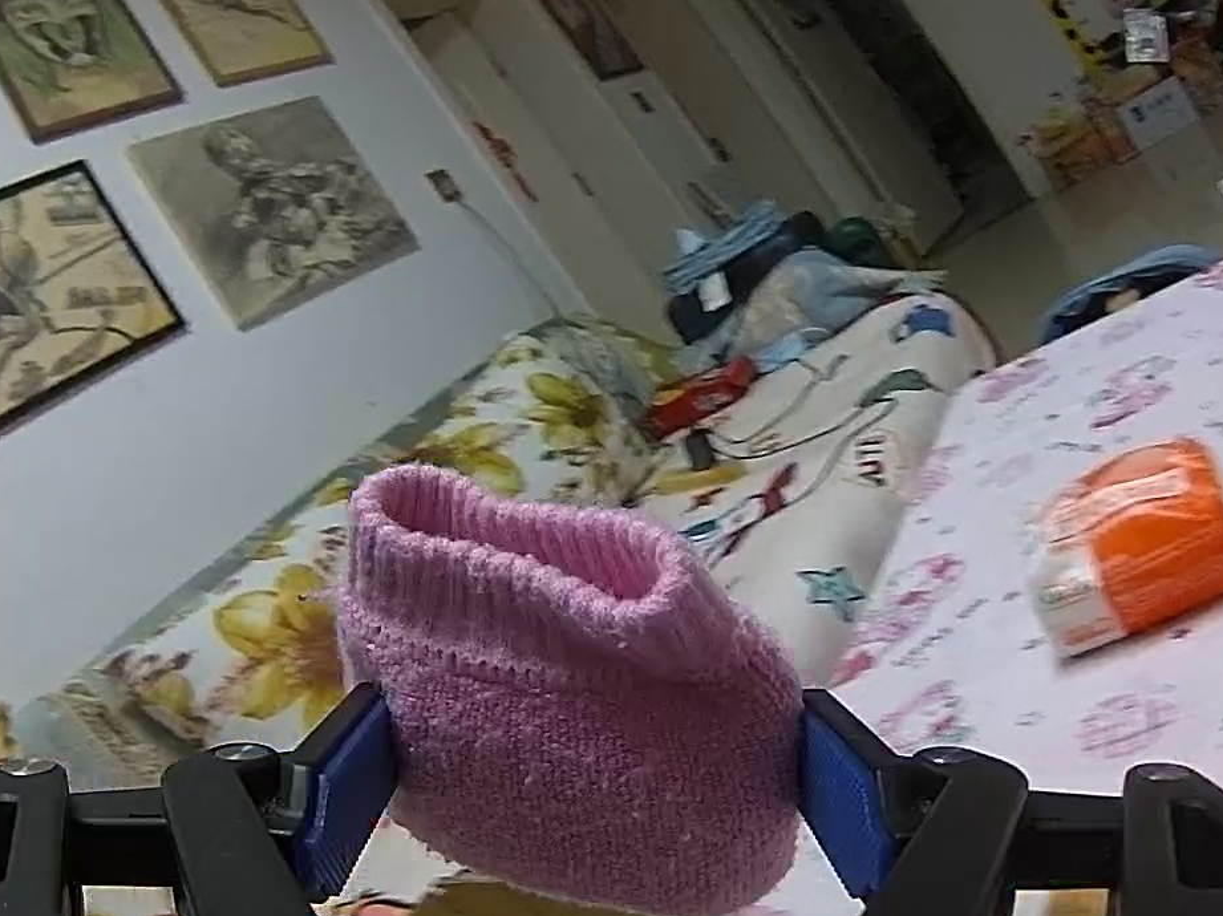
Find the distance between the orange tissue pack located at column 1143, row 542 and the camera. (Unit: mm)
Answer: 361 millimeters
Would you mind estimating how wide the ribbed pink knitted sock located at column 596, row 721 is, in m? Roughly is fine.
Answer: 0.06 meters
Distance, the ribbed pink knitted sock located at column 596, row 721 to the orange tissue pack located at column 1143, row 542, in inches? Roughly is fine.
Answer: 13 inches
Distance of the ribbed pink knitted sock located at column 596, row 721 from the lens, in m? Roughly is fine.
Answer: 0.11 meters
